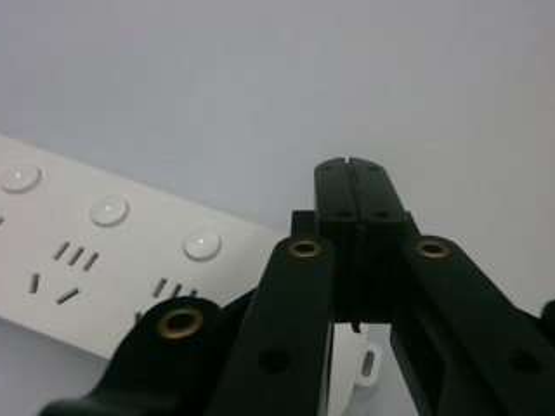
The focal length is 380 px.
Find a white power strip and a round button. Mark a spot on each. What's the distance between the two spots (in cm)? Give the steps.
White power strip: pixel (82, 247), depth ≈ 14.6 cm
Round button: pixel (202, 243), depth ≈ 15.2 cm
Difference across the image ≈ 4.5 cm
Depth difference = 15.2 - 14.6 = 0.6 cm
Distance = √(difference across the image² + depth difference²) = √(4.5² + 0.6²) = 4.5 cm
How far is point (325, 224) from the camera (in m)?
0.084
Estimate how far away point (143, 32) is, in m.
0.267
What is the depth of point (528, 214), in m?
0.221
